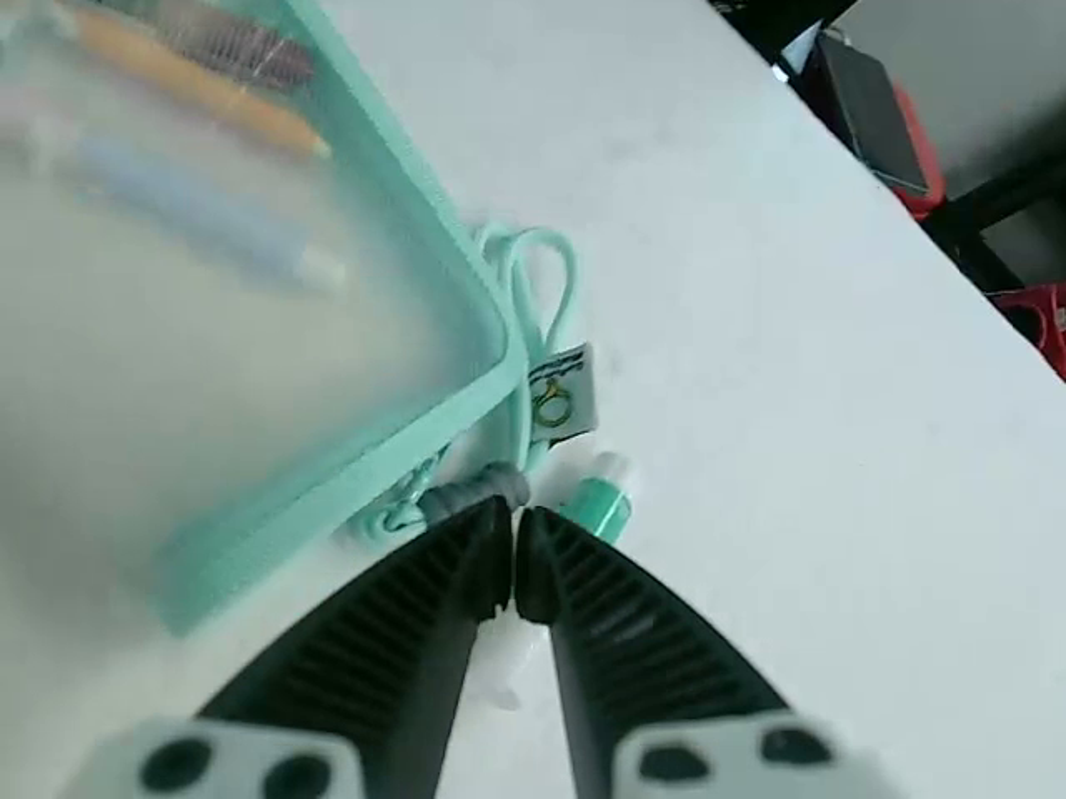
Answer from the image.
Question: How wide is the small tag at pixel x=560, y=383 from the gripper's point of view? Tell me briefly.
Answer: The small tag at pixel x=560, y=383 is approximately 0.8 inches in width.

Question: Give me the range from the camera to the small tag at pixel x=560, y=383. Tell me briefly.
Answer: The depth of the small tag at pixel x=560, y=383 is 9.7 inches.

